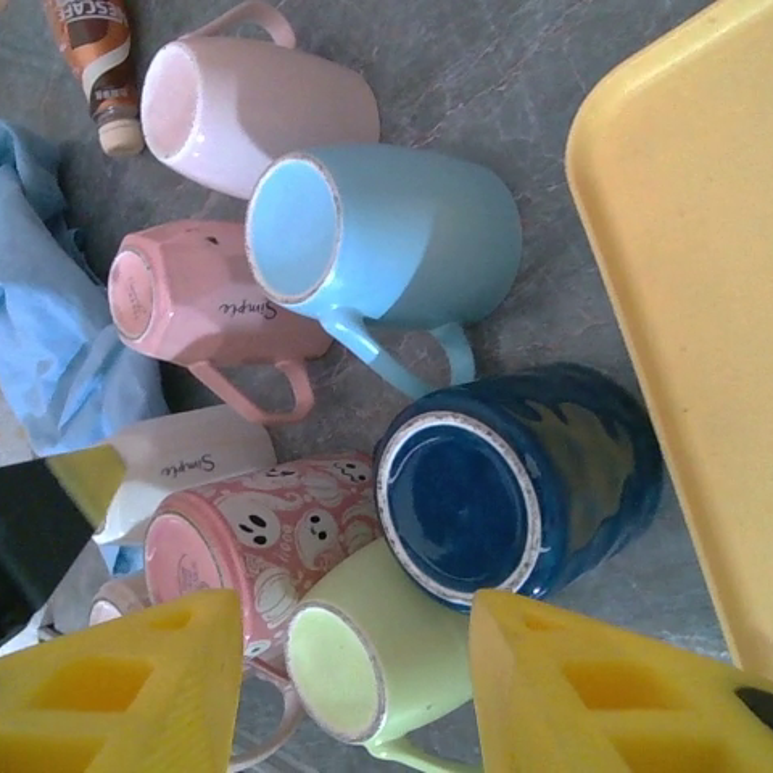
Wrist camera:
Prompt: If the dark blue mug at (519,479) and the handle at (276,24) were towed in a line straight toward the camera, would the handle at (276,24) be in front? Answer in JSON.
Response: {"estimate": "no"}

Prompt: As a shutter curtain closes across the frame starting from the right, which is hidden last, the pink mug at (190,306) or the dark blue mug at (519,479)? Answer in JSON.
Response: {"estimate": "the pink mug"}

Prompt: If a strip of tape covers one side edge of the picture far enough to hide the dark blue mug at (519,479) but not the green mug at (376,653), which edge is it on: right or left? Answer in JSON.
Response: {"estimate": "right"}

Prompt: Which of the dark blue mug at (519,479) or the pink mug at (190,306) would a ball rolled straight from the camera at constant speed hit first, if aimed at each in turn? Answer in JSON.
Response: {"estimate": "the dark blue mug"}

Prompt: Compared with the pink mug at (190,306), which side edge of the frame is the green mug at (376,653) farther from, right or left? Answer in JSON.
Response: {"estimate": "left"}

Prompt: Suppose someone stood far beyond both objects, looking straight back toward the camera. Which would be farther from them, the handle at (276,24) or the green mug at (376,653)? Answer in JSON.
Response: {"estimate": "the green mug"}

